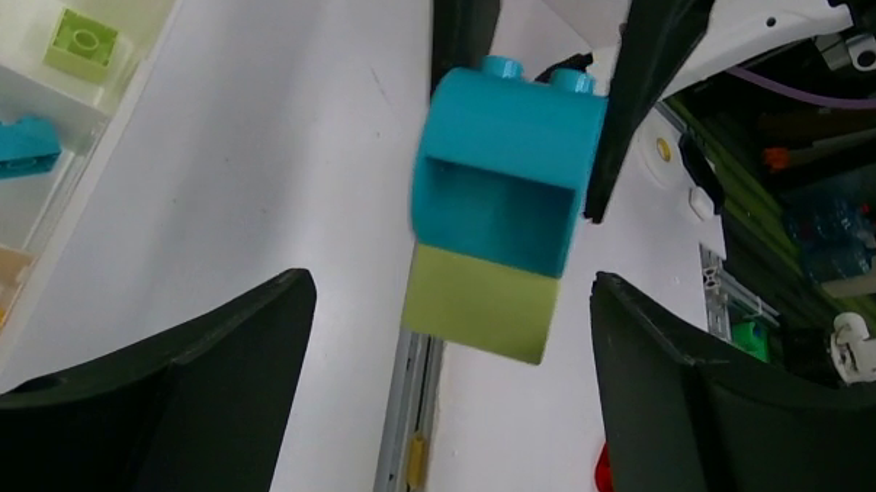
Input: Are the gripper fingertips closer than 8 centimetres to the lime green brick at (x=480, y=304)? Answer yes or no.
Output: Yes
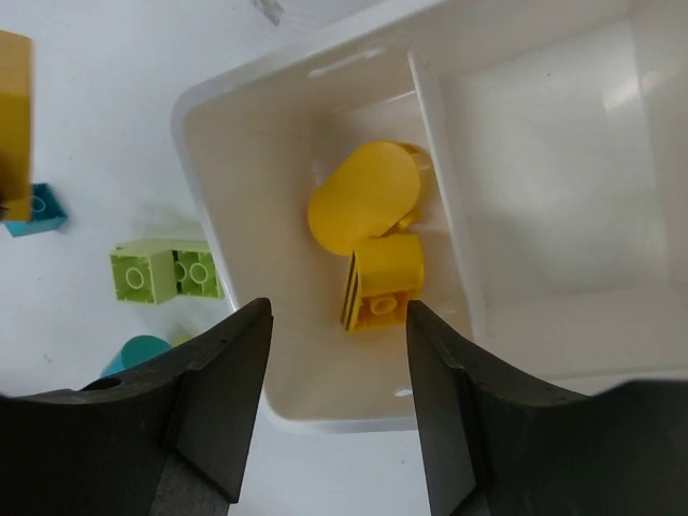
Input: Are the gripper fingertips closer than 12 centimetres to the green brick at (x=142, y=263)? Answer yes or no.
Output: No
